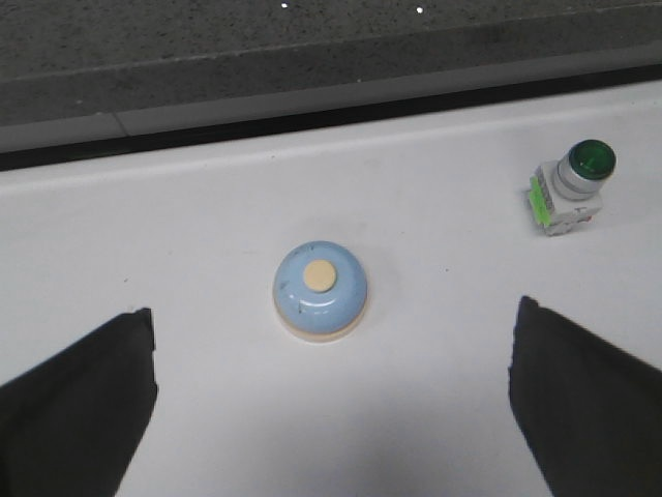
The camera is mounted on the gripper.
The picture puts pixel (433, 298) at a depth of 13.4 inches.
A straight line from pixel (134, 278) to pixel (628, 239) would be 13.3 inches long.
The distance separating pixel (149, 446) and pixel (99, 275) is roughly 4.6 inches.
